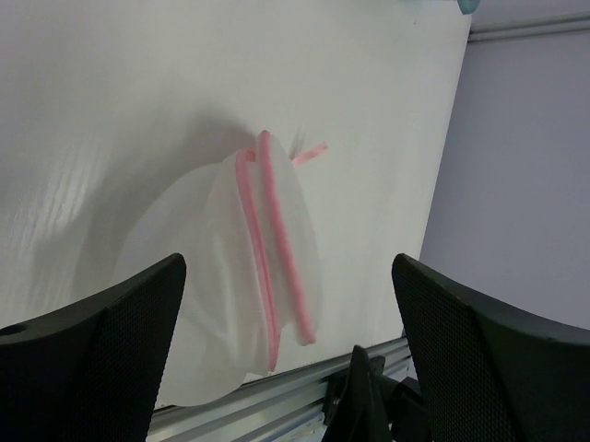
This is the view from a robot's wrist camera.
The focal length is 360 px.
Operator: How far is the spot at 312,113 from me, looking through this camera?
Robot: About 359 millimetres
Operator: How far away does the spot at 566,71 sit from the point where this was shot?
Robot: About 744 millimetres
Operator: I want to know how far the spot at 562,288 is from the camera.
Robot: About 688 millimetres
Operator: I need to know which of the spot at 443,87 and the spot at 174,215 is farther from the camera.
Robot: The spot at 443,87
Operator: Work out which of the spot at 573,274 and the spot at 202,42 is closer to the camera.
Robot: The spot at 202,42
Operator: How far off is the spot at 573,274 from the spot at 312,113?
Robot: About 641 millimetres
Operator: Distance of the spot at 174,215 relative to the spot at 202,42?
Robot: About 119 millimetres
